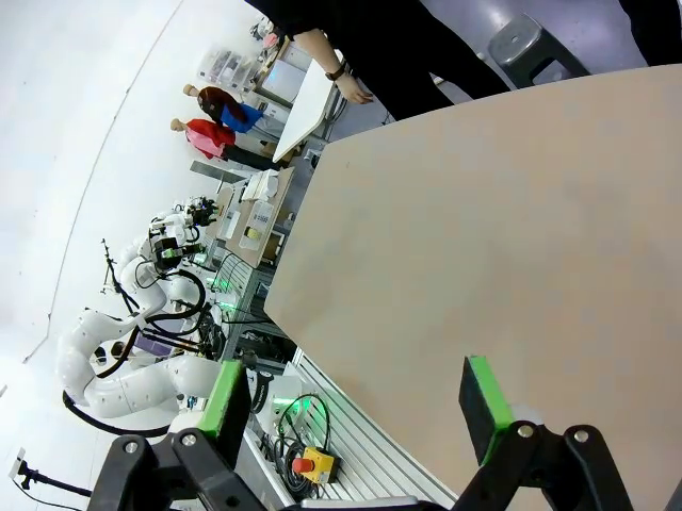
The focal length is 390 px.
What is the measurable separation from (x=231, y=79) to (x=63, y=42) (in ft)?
7.82

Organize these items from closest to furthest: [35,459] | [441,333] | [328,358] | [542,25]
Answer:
[441,333], [328,358], [542,25], [35,459]

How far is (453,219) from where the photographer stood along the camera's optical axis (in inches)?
23.91

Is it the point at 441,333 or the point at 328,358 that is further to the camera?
the point at 328,358

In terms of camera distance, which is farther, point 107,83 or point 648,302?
point 107,83

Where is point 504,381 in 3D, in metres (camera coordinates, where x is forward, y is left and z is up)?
(0.428, -0.196, -0.146)

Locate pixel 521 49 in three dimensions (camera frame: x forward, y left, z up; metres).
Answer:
(1.188, -0.667, 0.794)

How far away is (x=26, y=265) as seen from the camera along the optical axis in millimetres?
3547

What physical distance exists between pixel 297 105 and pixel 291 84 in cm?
246.2

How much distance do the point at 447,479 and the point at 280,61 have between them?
4.34 m

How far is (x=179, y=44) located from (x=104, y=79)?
41.52 inches

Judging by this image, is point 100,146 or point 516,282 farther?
point 100,146

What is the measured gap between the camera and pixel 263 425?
1073 millimetres

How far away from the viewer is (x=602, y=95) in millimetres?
409

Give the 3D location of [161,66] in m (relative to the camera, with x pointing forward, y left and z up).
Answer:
(4.041, 2.276, 2.443)

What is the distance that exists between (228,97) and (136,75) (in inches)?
48.81

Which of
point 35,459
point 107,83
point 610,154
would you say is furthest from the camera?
point 107,83

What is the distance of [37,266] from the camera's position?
3.63 m

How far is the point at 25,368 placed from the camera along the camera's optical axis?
327.0 cm

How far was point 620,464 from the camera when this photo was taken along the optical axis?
26.5cm

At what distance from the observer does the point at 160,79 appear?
13.372ft

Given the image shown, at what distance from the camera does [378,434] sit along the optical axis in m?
0.77

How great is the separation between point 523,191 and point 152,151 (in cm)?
470.2
